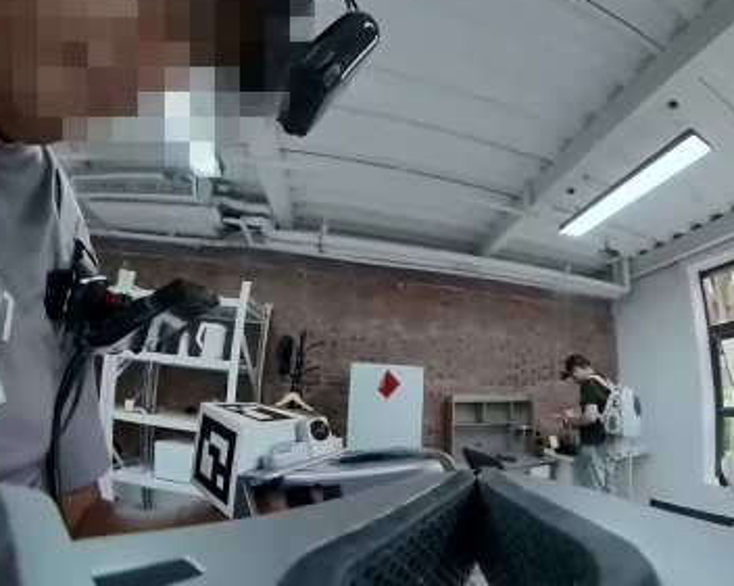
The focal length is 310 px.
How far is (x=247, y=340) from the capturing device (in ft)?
9.436

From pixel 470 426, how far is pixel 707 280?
119.61 inches

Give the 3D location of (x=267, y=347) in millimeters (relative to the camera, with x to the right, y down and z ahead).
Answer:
(-887, 465, 2877)

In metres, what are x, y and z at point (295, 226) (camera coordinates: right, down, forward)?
(-0.750, -0.679, 3.365)

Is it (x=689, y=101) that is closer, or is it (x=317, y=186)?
(x=689, y=101)

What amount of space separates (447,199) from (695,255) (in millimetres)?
2661

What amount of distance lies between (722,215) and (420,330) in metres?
3.196

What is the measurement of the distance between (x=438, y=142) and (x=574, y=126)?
89.1cm

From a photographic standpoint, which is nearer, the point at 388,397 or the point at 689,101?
the point at 689,101

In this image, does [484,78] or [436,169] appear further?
[436,169]

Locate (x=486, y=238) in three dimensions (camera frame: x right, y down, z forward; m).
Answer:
(1.170, -0.565, 2.982)

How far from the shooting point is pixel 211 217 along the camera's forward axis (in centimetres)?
271.8

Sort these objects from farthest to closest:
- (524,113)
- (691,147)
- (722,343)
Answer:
(722,343), (524,113), (691,147)

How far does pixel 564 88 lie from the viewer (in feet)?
4.377

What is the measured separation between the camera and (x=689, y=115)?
3.582 feet

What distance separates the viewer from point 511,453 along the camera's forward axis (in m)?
2.571

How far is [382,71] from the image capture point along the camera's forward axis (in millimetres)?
1574

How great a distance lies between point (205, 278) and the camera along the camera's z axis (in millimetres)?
3050

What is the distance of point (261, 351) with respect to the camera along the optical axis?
2775mm

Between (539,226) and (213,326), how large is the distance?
2.911m

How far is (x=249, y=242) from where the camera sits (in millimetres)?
2949

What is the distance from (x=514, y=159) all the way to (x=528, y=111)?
0.437 metres

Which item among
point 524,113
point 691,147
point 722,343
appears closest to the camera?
point 691,147
